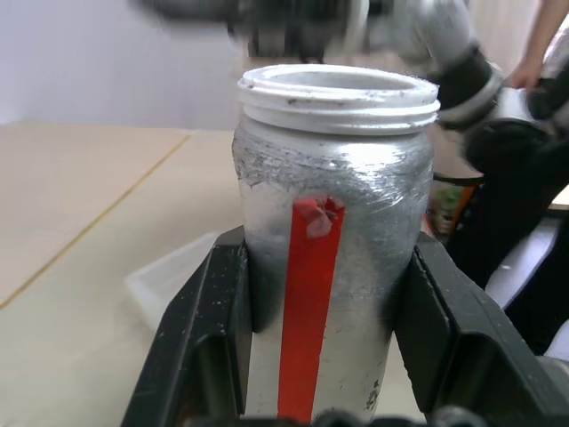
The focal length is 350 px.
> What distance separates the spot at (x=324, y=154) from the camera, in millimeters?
Approximately 62 mm.
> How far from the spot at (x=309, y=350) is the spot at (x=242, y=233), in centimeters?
Approximately 3.1 cm.
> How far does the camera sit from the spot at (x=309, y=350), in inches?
Approximately 3.1 in.
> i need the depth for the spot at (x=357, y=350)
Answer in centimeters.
Approximately 8.0 cm.
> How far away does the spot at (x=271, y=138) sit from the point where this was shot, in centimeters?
Approximately 6.4 cm.
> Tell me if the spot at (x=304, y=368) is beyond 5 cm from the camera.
Yes.
